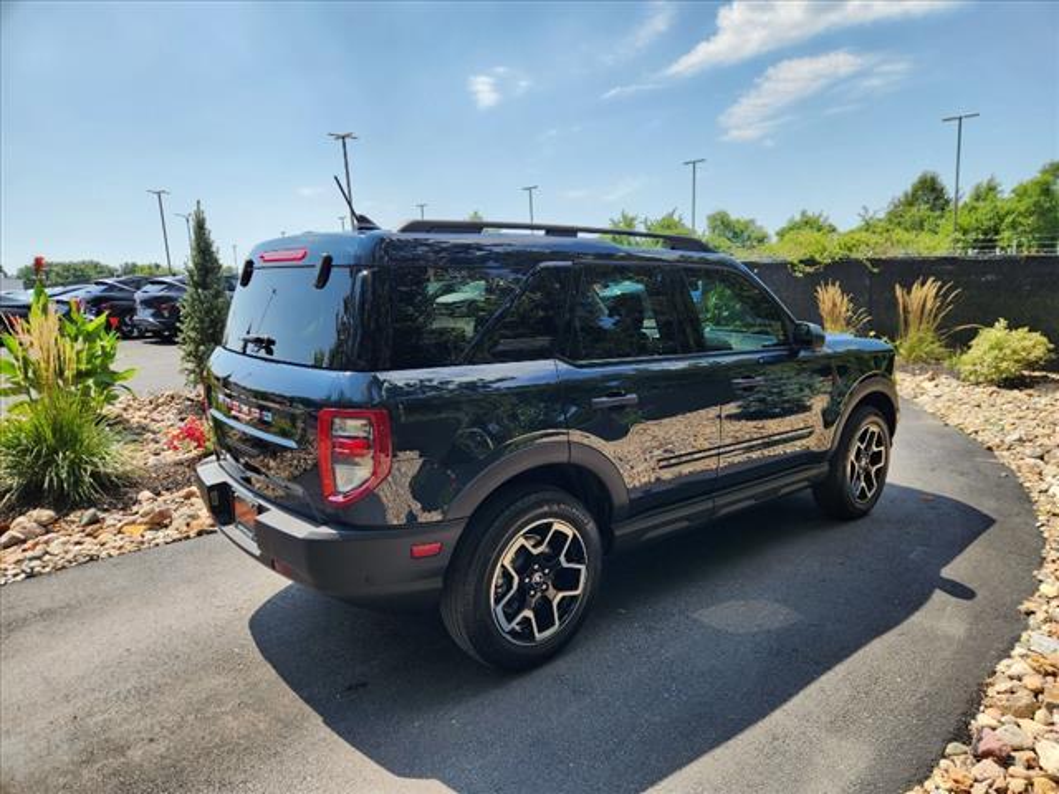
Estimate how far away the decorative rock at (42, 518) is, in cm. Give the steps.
Opposite edges: (27, 511), (54, 522)
True size: about 20.8 cm
Apparent size = sqrt((54 - 27)^2 + (522 - 511)^2) = 29 px
Focal length: about 670 px
Distance from the camera = focal length * true size / apparent size = 670 * 20.8 / 29 = 480.6 cm
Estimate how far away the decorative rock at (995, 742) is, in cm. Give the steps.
Opposite edges: (974, 747), (1011, 747)
True size: about 13.0 cm
Apparent size = 1011 - 974 = 37 px
Distance from the camera = focal length * true size / apparent size = 670 * 13.0 / 37 = 235.4 cm
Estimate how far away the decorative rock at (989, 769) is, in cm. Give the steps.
Opposite edges: (972, 770), (1005, 770)
True size: about 11.6 cm
Apparent size = 1005 - 972 = 33 px
Distance from the camera = focal length * true size / apparent size = 670 * 11.6 / 33 = 235.5 cm
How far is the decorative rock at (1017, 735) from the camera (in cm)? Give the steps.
Opposite edges: (999, 727), (1031, 746)
True size: about 13.8 cm
Apparent size = sqrt((1031 - 999)^2 + (746 - 727)^2) = 37 px
Distance from the camera = focal length * true size / apparent size = 670 * 13.8 / 37 = 249.9 cm
